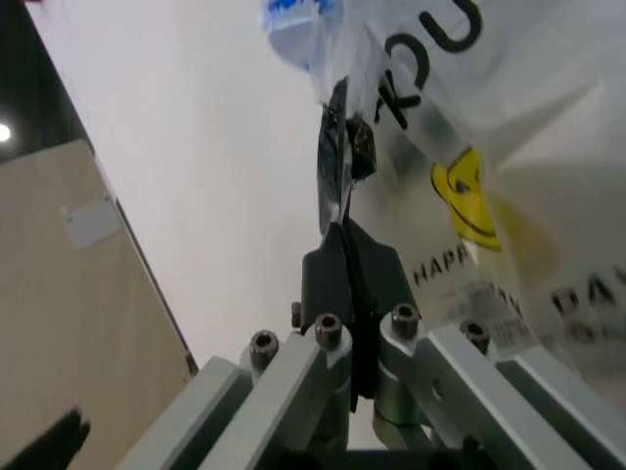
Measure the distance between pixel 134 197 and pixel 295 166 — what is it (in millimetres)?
576

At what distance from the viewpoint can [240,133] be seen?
49.3cm

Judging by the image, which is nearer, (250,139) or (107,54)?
(250,139)

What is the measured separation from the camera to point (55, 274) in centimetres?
178.6

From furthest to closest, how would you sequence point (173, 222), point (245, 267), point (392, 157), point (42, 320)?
point (42, 320) > point (173, 222) > point (245, 267) > point (392, 157)

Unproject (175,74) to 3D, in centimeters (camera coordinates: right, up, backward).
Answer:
(-23.6, 21.6, -56.0)

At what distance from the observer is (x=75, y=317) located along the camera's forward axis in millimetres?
1783

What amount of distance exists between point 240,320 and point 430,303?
419mm

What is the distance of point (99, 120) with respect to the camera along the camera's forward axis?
825 mm

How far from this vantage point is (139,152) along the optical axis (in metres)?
0.731

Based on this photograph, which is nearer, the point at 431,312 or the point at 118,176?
the point at 431,312

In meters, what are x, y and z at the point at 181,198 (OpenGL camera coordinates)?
(-0.266, 0.062, -0.664)

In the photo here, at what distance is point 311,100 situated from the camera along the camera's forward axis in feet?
1.281

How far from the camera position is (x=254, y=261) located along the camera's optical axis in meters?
0.558

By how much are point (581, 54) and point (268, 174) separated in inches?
14.34

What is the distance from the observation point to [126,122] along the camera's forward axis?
73.0 cm

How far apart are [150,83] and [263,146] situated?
31.8 centimetres
